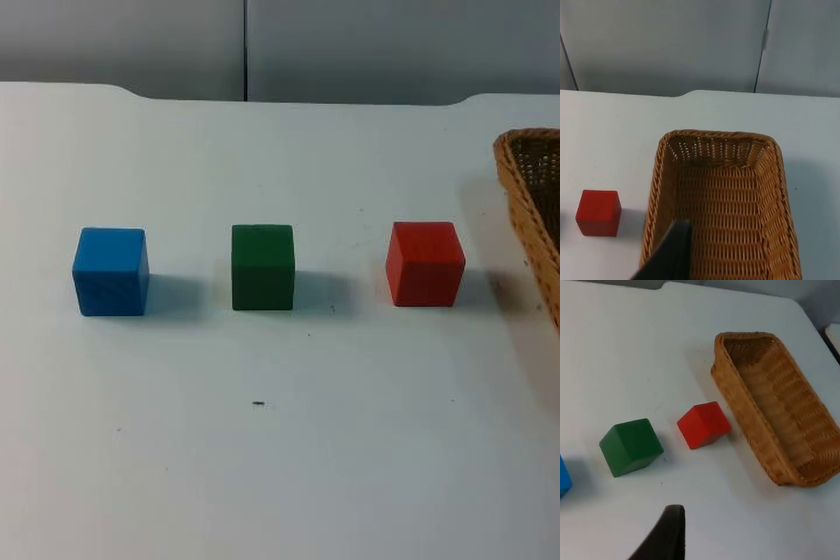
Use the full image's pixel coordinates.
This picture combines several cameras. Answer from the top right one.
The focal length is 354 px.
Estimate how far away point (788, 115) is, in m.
0.726
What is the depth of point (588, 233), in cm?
52.7
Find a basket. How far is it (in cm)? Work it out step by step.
Location: (653, 198)
Endpoints: (648, 204), (789, 204)
Size in the image = 789 − 648 = 141 px
True size ≈ 20.1 cm
Depth = focal length × true size / size in the image = 354 × 20.1 / 141 = 50.5 cm
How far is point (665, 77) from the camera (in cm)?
79.0
